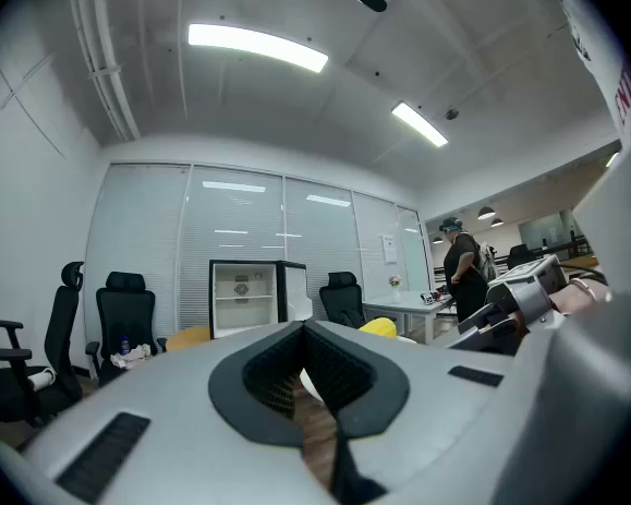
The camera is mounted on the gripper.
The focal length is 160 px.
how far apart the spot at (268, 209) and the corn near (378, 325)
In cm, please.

About 172.7 centimeters.

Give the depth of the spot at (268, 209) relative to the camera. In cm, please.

About 171.6 centimeters.

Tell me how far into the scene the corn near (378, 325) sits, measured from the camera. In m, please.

About 0.193 meters.

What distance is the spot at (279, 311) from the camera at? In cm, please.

About 92.7 centimeters.

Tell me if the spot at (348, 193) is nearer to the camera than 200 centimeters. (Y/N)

N.

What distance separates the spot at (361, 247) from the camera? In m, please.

About 2.257 meters.

